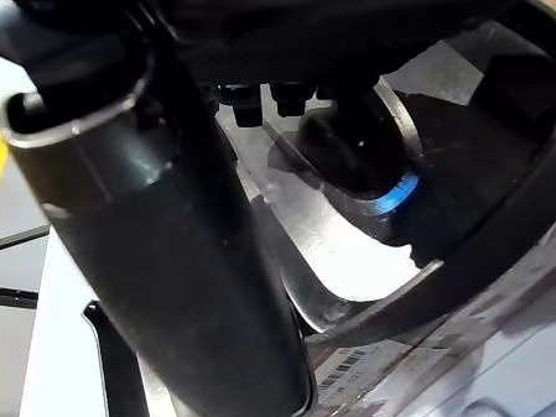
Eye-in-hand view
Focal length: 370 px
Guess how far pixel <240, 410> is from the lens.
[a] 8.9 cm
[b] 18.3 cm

a

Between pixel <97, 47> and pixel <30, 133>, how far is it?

1.6 cm

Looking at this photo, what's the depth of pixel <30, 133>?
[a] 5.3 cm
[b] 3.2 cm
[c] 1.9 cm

a

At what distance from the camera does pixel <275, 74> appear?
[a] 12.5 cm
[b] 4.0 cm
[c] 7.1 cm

c

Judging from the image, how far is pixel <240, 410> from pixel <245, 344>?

2.2 cm

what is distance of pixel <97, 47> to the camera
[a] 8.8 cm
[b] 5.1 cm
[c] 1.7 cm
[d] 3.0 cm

b

